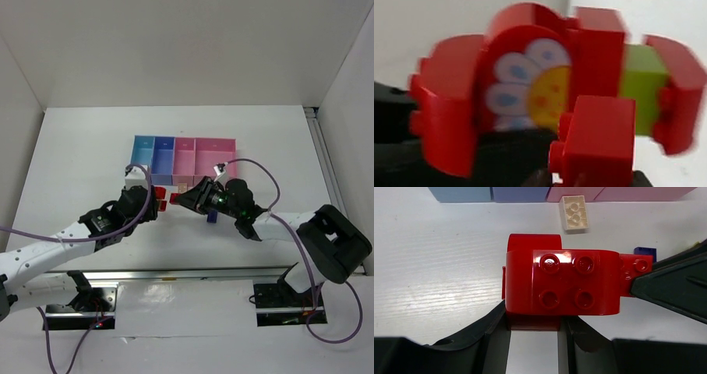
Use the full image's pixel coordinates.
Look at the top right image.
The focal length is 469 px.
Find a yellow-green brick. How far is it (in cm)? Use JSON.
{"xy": [642, 81], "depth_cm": 19.3}
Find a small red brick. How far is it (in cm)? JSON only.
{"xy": [600, 158], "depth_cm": 12.6}
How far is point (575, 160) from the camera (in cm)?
12.7
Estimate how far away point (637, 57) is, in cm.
20.2
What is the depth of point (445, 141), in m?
0.164
